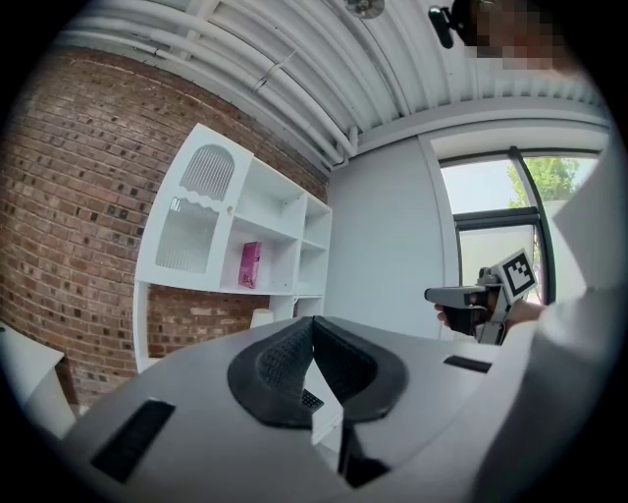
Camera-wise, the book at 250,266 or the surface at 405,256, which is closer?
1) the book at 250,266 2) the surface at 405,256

1) the book at 250,266

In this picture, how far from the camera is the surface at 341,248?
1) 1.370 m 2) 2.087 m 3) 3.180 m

1) 1.370 m

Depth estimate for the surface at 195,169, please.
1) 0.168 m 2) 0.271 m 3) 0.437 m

3) 0.437 m

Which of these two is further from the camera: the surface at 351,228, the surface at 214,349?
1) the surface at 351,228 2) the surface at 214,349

1) the surface at 351,228

